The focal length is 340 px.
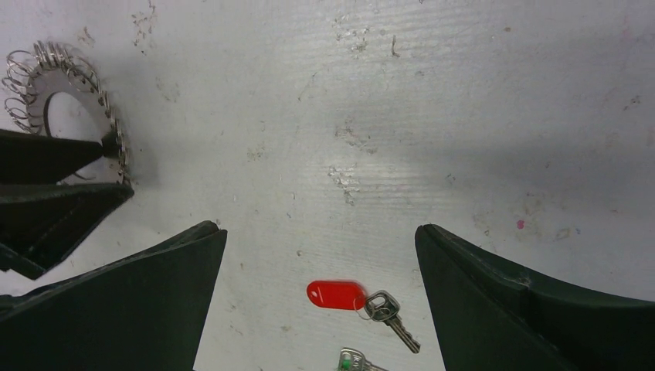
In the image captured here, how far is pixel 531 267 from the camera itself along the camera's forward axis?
0.189 meters

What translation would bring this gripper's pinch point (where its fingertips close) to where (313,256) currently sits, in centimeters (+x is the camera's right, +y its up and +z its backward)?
(-0.6, -3.5, -10.1)

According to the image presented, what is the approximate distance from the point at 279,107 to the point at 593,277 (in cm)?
20.5

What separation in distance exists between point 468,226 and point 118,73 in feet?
0.947

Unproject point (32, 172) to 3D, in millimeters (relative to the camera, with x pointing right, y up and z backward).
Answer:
(-244, 10, -276)

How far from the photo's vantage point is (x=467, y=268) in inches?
3.64

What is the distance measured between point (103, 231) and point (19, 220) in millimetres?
149

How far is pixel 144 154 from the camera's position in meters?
0.291

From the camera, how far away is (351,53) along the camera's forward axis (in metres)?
0.191

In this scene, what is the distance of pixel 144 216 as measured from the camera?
320 mm

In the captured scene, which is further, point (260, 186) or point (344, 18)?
point (260, 186)

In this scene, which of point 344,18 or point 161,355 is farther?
point 344,18

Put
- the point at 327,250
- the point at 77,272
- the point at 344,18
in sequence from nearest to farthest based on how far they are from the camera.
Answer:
the point at 344,18 < the point at 327,250 < the point at 77,272

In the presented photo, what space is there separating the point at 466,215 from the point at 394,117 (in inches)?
2.79

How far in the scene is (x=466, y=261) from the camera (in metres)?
0.094

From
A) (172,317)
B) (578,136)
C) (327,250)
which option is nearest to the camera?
(172,317)

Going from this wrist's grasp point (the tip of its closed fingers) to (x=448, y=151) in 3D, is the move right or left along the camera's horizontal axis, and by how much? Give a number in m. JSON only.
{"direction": "right", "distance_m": 0.072}

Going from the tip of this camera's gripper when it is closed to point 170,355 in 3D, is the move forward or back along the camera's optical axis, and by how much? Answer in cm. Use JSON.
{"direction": "back", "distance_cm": 5.3}

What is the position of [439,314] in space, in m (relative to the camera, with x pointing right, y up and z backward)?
(0.040, -0.045, -0.116)

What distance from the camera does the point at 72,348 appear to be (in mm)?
61

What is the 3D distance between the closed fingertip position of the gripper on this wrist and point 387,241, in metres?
0.086

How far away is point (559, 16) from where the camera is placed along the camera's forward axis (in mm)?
149

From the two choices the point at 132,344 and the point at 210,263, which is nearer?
the point at 132,344

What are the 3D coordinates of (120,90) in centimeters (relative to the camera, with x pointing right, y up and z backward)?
(-17.2, 7.9, -27.8)

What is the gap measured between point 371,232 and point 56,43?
31.6 cm

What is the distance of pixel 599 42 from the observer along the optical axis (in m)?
0.146

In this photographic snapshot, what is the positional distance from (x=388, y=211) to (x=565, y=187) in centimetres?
9.5
